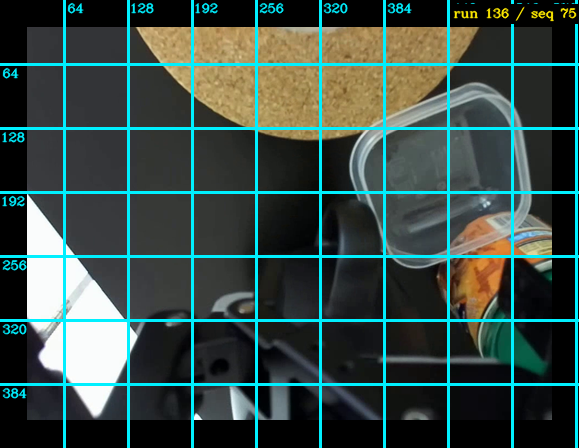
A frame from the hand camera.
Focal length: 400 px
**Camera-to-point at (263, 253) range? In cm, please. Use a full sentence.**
The camera is separated from the point at (263, 253) by 25.5 cm.

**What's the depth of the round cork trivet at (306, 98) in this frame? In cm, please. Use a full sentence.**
The depth at the round cork trivet at (306, 98) is 20.7 cm.

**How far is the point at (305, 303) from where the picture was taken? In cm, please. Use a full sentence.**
The z-distance from the camera to the point at (305, 303) is 17.4 cm.

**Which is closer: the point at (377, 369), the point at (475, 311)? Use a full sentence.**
Between the point at (377, 369) and the point at (475, 311), the one that comes first in depth is the point at (377, 369).

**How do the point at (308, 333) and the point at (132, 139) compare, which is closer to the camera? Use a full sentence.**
Depth-wise, of the point at (308, 333) and the point at (132, 139), the nearer is the point at (308, 333).

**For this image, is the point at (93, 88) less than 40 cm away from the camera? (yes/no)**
Yes

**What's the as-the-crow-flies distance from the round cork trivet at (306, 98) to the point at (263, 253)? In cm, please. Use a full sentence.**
The Euclidean distance from the round cork trivet at (306, 98) to the point at (263, 253) measures 10.0 cm.

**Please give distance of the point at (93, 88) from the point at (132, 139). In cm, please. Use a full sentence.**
Measured point to point, the point at (93, 88) and the point at (132, 139) are 3.0 cm apart.

